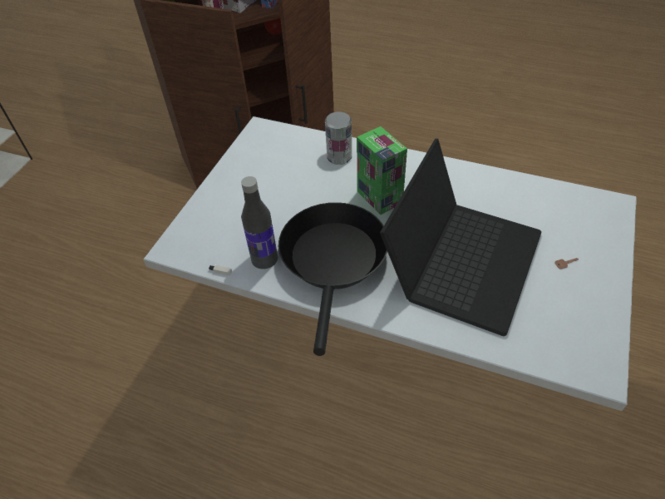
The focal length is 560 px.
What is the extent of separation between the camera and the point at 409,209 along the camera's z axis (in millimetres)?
1107

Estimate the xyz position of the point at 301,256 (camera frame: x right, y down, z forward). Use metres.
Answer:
(-0.069, 0.016, 1.233)

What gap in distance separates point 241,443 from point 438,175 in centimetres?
99.4

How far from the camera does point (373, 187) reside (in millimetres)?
1280

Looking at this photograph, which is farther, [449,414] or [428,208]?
[449,414]

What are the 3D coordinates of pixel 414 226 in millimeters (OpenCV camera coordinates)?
(167, -47, 1131)

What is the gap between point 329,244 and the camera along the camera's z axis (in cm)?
125.4

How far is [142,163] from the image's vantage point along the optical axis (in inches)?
98.74

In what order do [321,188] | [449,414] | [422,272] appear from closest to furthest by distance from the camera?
[422,272] → [321,188] → [449,414]

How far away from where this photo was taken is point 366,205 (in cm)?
133.5

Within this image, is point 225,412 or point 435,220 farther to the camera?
point 225,412

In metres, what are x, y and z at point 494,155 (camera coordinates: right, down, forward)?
(0.715, -0.417, 2.456)

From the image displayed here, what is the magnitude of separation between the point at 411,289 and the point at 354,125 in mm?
1634

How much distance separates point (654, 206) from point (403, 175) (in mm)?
1473

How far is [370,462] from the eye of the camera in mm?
1601

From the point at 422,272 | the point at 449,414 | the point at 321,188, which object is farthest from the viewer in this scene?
the point at 449,414

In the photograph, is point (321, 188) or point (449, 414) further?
point (449, 414)

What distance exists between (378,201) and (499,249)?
0.956ft

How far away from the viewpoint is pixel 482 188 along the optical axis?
1.36m

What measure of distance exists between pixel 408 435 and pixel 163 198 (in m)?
1.41

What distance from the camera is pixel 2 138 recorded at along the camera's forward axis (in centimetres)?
240.4

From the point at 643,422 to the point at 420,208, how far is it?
3.532 ft

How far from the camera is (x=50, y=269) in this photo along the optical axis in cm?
212.2
